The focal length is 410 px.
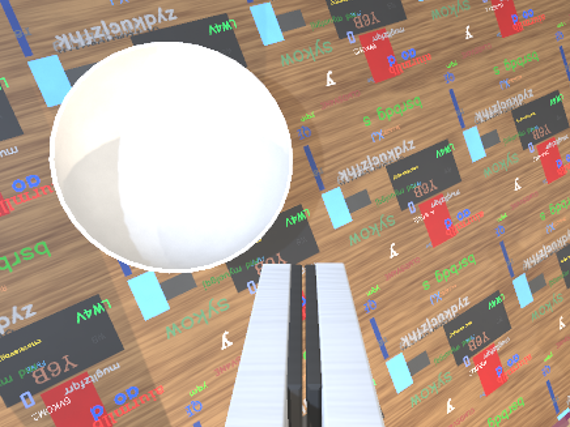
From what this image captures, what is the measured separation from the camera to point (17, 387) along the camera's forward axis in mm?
379

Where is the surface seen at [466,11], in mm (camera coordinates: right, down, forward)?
(237, -265, 511)

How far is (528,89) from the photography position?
0.547 meters

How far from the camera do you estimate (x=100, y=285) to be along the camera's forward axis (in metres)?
0.395

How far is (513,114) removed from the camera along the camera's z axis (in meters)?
0.539

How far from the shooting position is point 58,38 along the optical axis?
1.235 ft

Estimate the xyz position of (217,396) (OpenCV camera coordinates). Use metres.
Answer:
(-0.066, 0.184, 0.432)

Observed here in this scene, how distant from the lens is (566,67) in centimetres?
56.8

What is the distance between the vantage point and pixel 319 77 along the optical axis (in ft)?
1.486

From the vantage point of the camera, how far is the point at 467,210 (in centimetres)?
52.0

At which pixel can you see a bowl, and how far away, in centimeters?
(170, 157), 40.5 centimeters

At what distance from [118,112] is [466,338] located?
1.579ft
